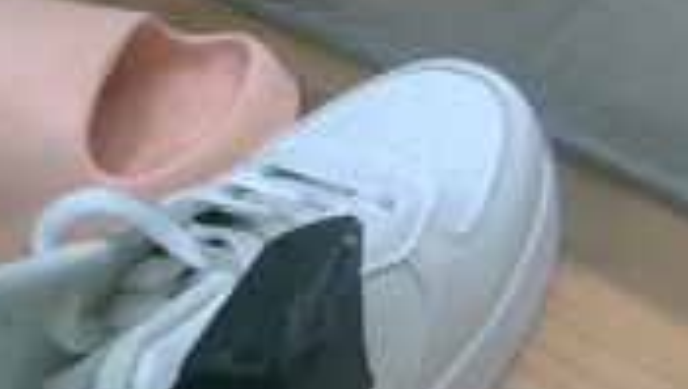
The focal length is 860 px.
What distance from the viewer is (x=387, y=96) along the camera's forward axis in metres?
0.275

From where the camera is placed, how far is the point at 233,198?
0.231 meters

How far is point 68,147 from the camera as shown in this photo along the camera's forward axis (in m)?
0.289

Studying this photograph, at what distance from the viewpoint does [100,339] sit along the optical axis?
0.208 metres

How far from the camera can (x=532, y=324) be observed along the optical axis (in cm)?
26.8

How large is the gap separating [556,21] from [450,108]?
0.150 metres

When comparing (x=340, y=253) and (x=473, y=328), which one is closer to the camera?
(x=340, y=253)

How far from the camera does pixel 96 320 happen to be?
0.208 meters

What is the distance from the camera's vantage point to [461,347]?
227mm

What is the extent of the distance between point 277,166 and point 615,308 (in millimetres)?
116

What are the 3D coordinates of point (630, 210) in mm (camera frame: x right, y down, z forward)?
(104, 5, 297)

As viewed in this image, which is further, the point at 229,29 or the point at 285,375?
the point at 229,29

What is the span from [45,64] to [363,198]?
0.130m

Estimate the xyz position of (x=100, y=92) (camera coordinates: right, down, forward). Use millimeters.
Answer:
(-77, -33, 298)

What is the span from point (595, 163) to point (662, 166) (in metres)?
0.025

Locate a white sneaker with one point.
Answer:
(316, 214)

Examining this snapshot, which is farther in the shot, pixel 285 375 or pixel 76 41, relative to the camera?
pixel 76 41

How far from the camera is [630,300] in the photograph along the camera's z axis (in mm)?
268
